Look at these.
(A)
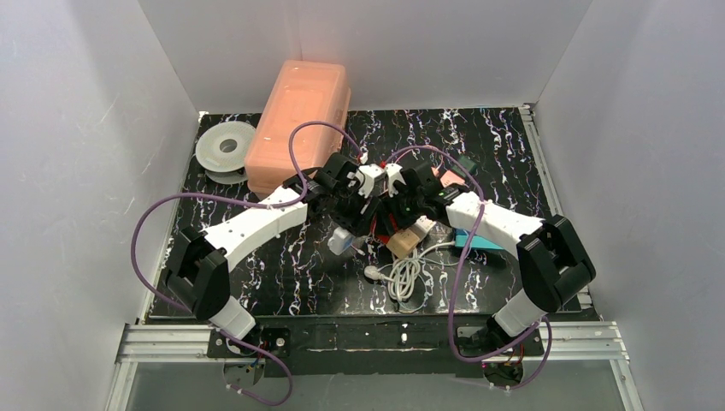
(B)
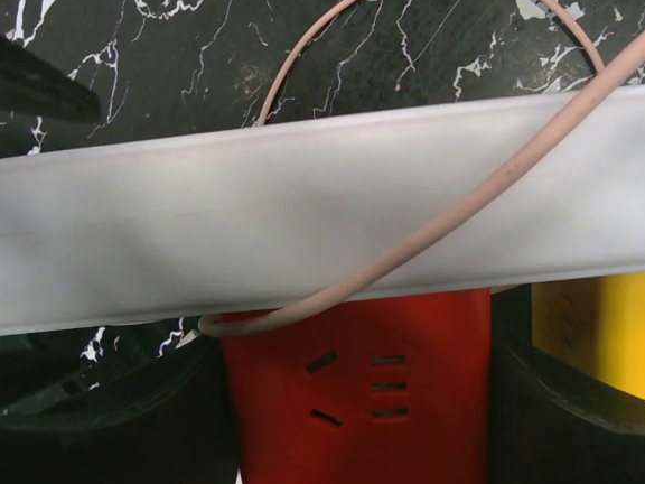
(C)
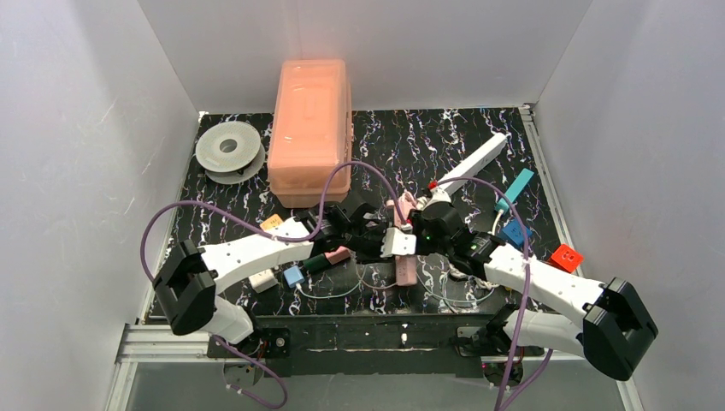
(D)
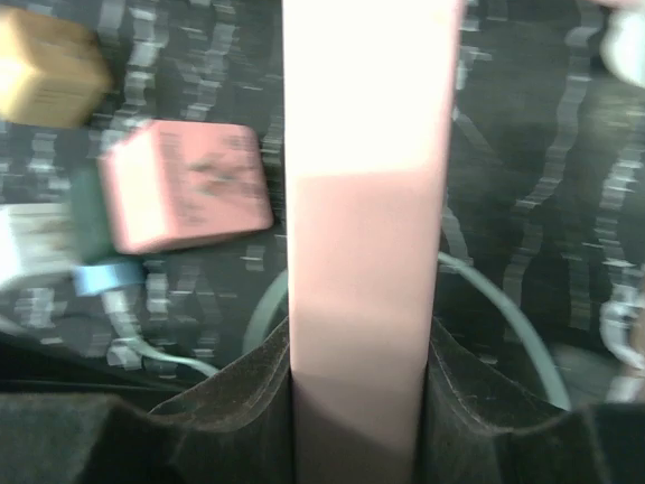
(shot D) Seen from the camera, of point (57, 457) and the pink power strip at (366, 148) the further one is the pink power strip at (366, 148).
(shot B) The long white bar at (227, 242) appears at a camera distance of 0.081 m.
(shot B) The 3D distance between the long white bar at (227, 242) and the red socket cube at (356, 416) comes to 0.049 m.
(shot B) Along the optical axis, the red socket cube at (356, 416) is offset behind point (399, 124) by 0.028 m.
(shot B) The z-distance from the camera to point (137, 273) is 0.083 m.
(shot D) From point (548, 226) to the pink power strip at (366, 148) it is 0.145 m.
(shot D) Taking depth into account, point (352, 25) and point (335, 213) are 0.032 m apart.
